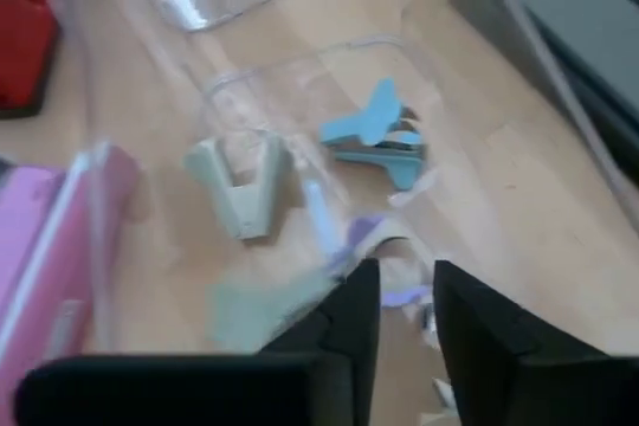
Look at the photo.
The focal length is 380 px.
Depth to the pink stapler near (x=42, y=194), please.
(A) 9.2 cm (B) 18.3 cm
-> (B) 18.3 cm
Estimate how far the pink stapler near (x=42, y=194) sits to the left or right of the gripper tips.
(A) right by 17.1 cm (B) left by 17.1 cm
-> (B) left by 17.1 cm
